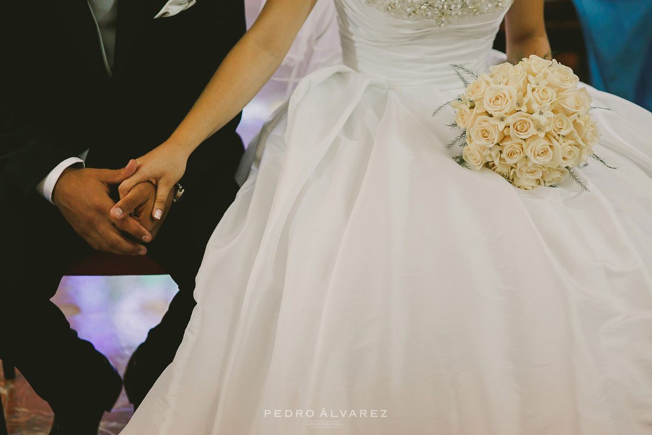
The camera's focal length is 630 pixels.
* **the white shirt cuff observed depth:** 37.3 inches
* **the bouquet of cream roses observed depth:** 34.2 inches
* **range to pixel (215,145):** 43.6 inches
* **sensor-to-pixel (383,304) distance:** 31.3 inches
